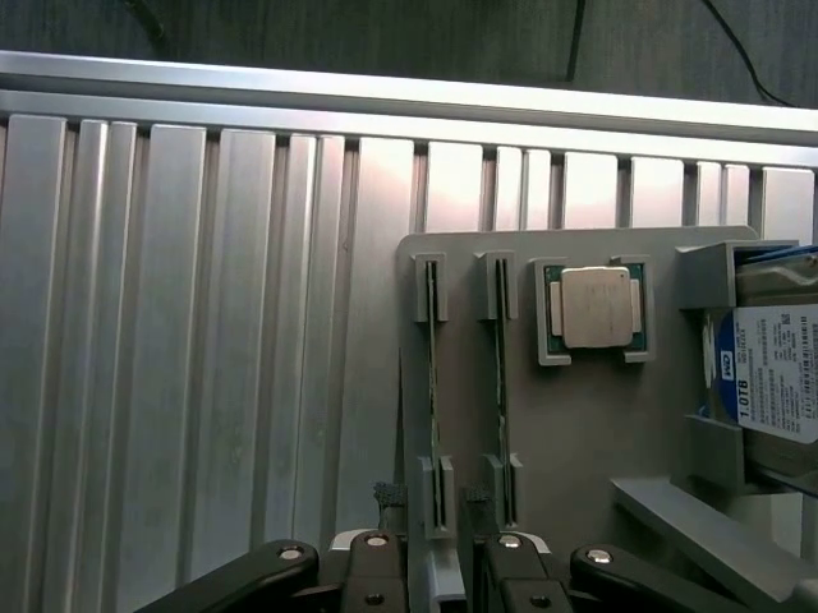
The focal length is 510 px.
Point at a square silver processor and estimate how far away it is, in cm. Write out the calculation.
Location: (594, 300)
Edges: (590, 267), (595, 347)
Apparent size = sqrt((595 - 590)^2 + (347 - 267)^2) = 80 px
Actual size ≈ 4.3 cm
Distance = focal length * actual size / apparent size = 510 * 4.3 / 80 = 27.4 cm
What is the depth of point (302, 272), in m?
0.28
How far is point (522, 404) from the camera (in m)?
0.28
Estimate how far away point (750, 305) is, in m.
0.24
